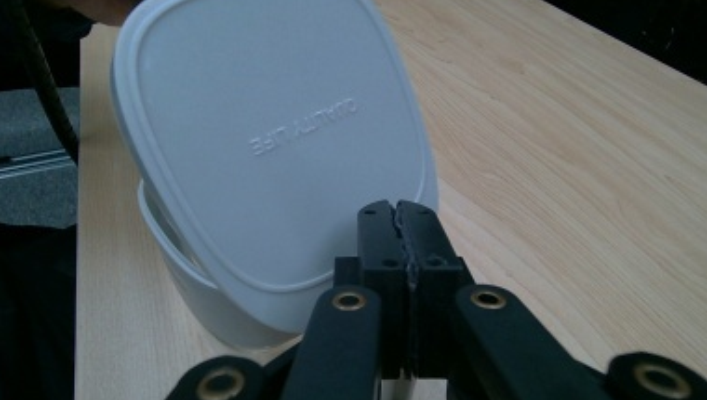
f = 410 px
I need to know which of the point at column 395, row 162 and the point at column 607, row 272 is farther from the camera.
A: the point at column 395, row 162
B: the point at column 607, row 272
B: the point at column 607, row 272
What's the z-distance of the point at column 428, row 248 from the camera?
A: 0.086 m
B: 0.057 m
A: 0.086 m
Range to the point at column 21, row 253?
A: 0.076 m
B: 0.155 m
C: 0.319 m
C: 0.319 m
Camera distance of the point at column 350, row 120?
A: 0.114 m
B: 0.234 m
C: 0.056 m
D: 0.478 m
A: 0.114 m
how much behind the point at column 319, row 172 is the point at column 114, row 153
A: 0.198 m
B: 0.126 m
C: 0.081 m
A: 0.198 m
